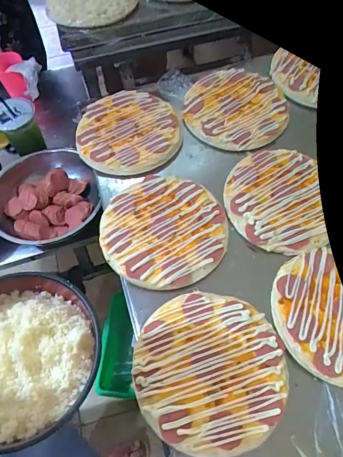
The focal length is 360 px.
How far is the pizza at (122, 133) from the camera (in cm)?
66.3
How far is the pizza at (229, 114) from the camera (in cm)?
68.1
